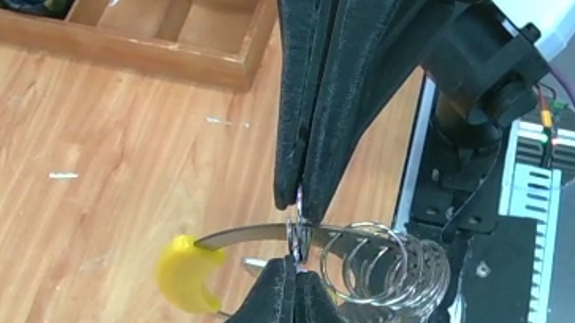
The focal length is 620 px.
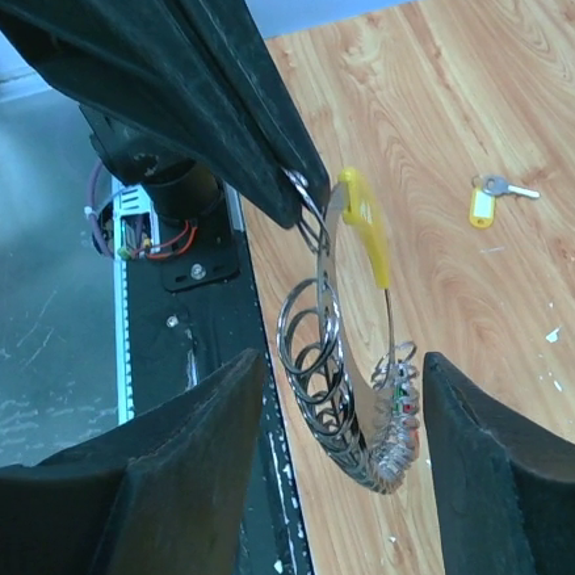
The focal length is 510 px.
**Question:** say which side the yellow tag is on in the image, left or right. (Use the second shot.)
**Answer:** right

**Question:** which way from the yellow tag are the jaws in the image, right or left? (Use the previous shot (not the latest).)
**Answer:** right

